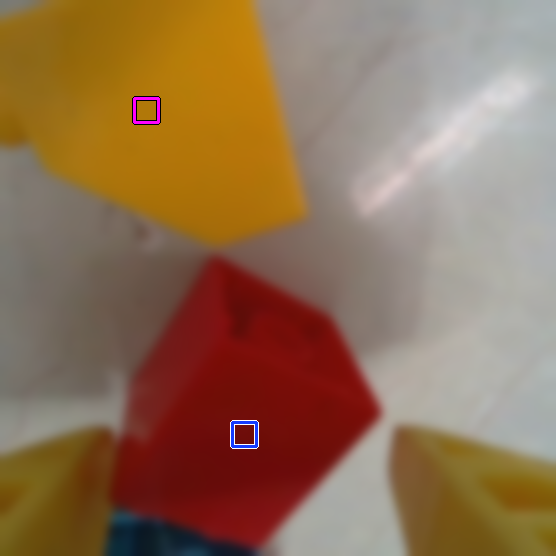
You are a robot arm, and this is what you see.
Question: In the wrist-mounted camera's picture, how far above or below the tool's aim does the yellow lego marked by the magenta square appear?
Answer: 6.7 centimeters up

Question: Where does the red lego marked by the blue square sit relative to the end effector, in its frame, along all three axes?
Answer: 0.2 centimeters to the left, then 1.8 centimeters up, then 1.4 centimeters back

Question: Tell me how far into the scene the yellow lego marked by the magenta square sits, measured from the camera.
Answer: 5.1 centimeters

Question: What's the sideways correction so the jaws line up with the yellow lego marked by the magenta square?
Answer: 1.2 centimeters to the left

